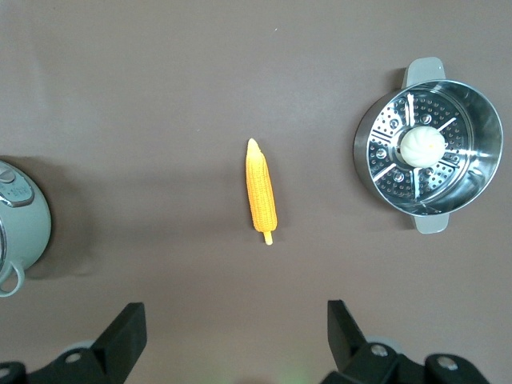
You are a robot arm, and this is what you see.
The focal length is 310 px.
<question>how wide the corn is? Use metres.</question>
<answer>0.044</answer>
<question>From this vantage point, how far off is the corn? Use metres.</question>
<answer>0.580</answer>
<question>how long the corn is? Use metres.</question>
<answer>0.213</answer>
